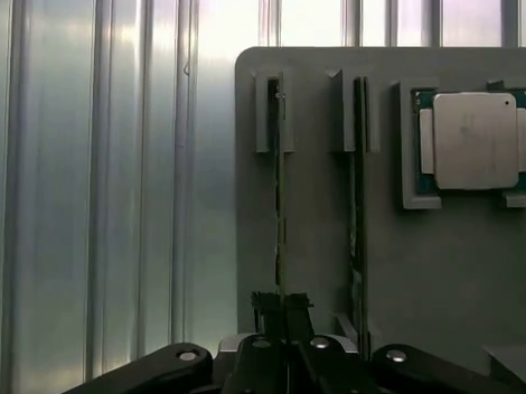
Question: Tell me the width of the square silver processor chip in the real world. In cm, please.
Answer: 3.7 cm

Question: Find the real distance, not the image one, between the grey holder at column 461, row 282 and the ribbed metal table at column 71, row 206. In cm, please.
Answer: 18.7 cm

